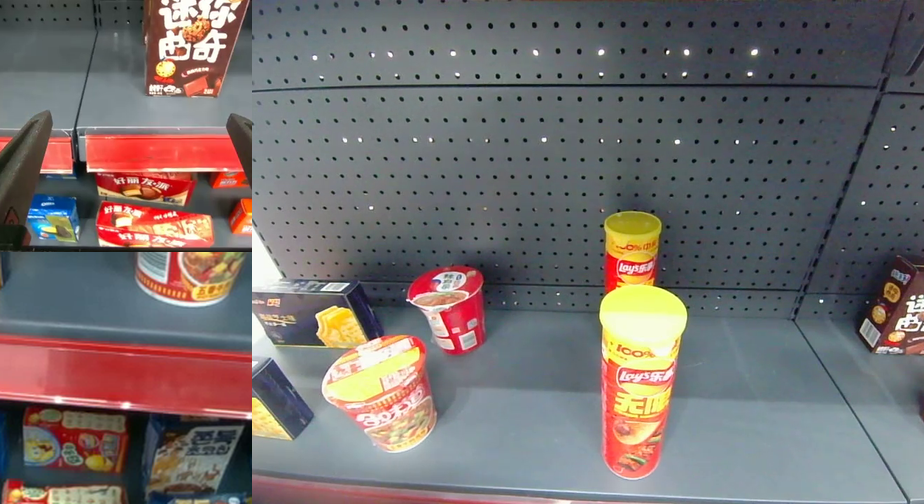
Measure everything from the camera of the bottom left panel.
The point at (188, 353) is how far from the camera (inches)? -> 9
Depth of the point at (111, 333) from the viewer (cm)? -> 22
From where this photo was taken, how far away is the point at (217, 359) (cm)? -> 22
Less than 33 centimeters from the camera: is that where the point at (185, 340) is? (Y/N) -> Y.
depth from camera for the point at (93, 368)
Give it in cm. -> 22
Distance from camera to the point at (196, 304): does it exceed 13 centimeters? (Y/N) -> Y.
